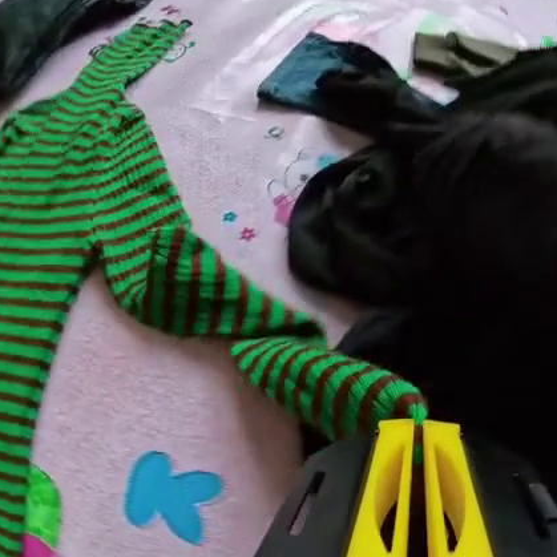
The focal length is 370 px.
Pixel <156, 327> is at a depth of 35.8 centimetres.
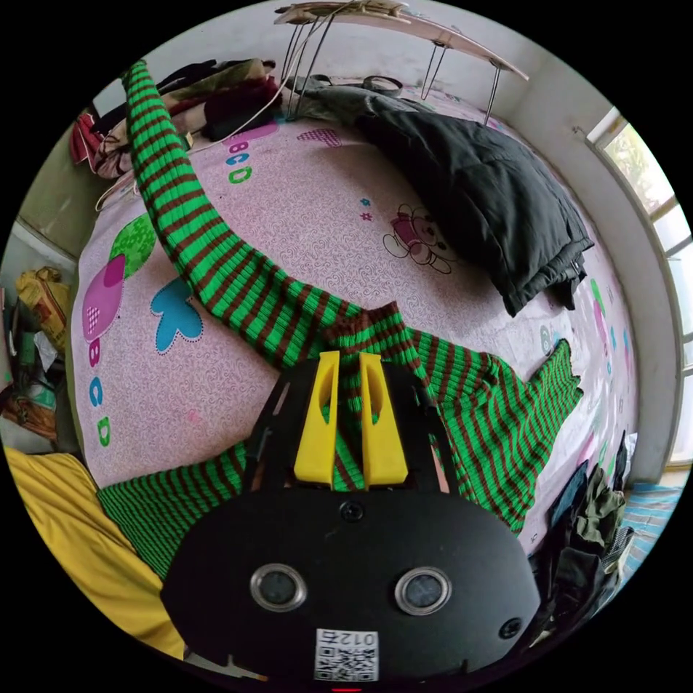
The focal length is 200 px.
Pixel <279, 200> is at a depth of 22.3 centimetres.
